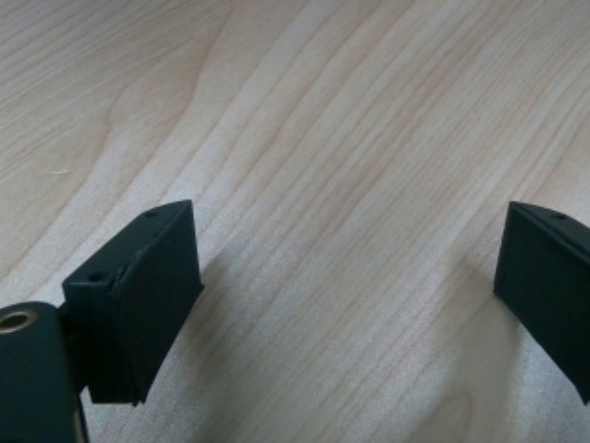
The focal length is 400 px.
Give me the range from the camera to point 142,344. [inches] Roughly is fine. 3 inches
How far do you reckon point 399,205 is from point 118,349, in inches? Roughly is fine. 3 inches
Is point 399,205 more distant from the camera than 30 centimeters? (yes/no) no
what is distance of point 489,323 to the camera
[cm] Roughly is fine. 10 centimeters
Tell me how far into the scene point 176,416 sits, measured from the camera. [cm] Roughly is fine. 9 centimeters
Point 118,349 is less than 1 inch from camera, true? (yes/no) no
